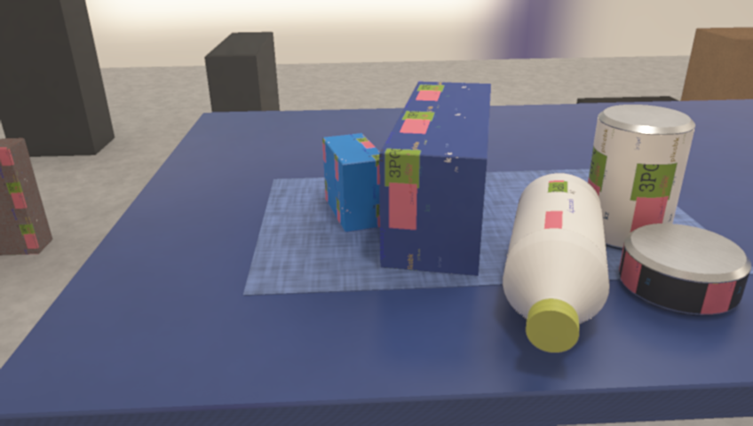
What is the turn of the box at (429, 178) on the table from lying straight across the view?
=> 79 degrees
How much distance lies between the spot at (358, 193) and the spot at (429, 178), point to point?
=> 10.3 cm
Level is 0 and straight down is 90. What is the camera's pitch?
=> 26 degrees
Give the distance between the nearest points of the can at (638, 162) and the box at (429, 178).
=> 8.9 cm
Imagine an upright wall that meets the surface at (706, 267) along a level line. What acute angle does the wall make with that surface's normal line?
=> 0 degrees
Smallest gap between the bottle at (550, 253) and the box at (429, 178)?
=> 2.2 cm
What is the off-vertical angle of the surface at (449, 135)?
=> 90 degrees
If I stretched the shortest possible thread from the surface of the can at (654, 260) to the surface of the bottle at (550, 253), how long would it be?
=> 1.6 cm
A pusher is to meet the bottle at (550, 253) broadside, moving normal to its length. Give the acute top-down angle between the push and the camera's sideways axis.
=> 17 degrees
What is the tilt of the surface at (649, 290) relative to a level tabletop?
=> 90 degrees
